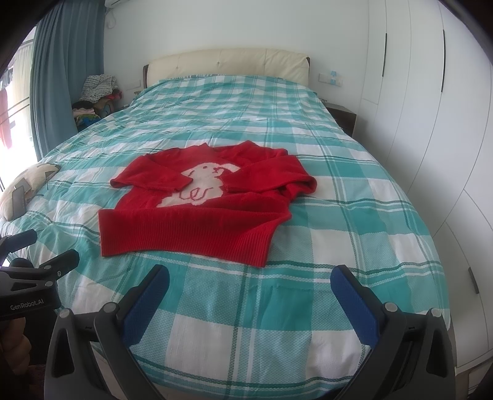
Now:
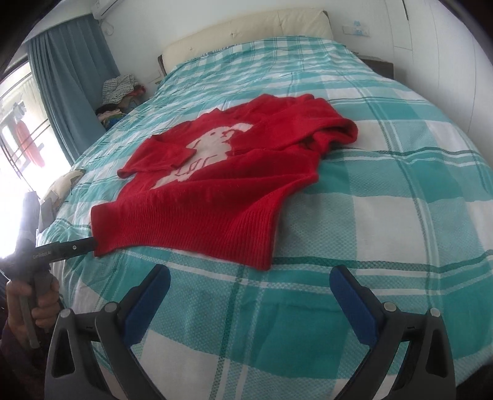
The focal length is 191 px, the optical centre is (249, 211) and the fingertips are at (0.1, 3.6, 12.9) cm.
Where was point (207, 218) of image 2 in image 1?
[219, 234]
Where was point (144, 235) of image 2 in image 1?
[163, 242]
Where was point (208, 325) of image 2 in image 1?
[226, 305]
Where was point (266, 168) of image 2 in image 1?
[258, 207]
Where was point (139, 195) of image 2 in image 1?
[155, 210]
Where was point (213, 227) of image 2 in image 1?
[224, 241]
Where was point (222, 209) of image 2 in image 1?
[230, 230]
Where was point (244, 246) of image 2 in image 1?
[248, 254]
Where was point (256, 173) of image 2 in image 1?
[251, 209]
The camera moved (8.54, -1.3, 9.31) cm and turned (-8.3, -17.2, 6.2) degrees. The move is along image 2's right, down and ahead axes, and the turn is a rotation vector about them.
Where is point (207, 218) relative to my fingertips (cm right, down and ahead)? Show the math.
Match in image 1: (219, 234)
Lens distortion: small
Corrected for the turn = (219, 234) rotated by (8.3, 17.2, -6.2) degrees = (278, 206)
Parallax in x = 278 - 207 = 71 px
Pixels from centre = 278 - 249 = 29 px
Depth = (focal length * move right - pixels from centre * move ahead) / parallax = (191 * 8.54 - 29 * 9.31) / 71 = (1631.14 - 269.99) / 71 = 1361.15 / 71 = 19.2 cm
Right of the camera = (x - centre x) * depth / focal length = (207 - 249) * 19.2 / 191 = -4.2 cm
Down from the camera = (y - centre y) * depth / focal length = (218 - 211) * 19.2 / 191 = 0.7 cm
From the fingertips = (right, down, depth) - fingertips = (-4.2, 0.7, 19.2) - (0.1, 3.6, 12.9) = (-4.3, -2.9, 6.3) cm
Between the fingers? no
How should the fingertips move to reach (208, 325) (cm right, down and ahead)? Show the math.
Match in image 1: (226, 305)
Lens distortion: large, but it mostly cancels out here
Corrected for the turn = (226, 305) rotated by (8.3, 17.2, -6.2) degrees = (292, 273)
Parallax in x = 292 - 208 = 84 px
Pixels from centre = 292 - 249 = 43 px
Depth = (focal length * move right - pixels from centre * move ahead) / parallax = (191 * 8.54 - 43 * 9.31) / 84 = (1631.14 - 400.33) / 84 = 1230.81 / 84 = 14.7 cm
Right of the camera ≈ -3.7 cm
Down from the camera ≈ 10.3 cm
From the fingertips = (right, down, depth) - fingertips = (-3.7, 10.3, 14.7) - (0.1, 3.6, 12.9) = (-3.8, 6.7, 1.8) cm
Between the fingers? no
